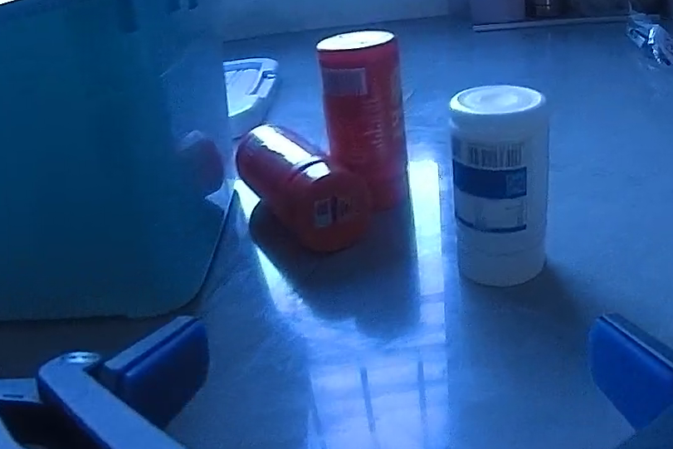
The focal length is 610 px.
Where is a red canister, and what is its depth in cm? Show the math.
Location: (360, 65)
Opposite edges: (327, 125), (402, 116)
Span in pixels = sqrt((402 - 327)^2 + (125 - 116)^2) = 76 px
Actual span: about 4.6 cm
Distance = focal length * actual span / span in pixels = 610 * 4.6 / 76 = 36.9 cm
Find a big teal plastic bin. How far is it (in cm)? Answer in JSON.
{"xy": [19, 152], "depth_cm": 24.4}
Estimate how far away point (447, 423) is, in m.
0.229
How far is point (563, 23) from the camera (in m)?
0.853
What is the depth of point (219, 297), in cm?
31.9
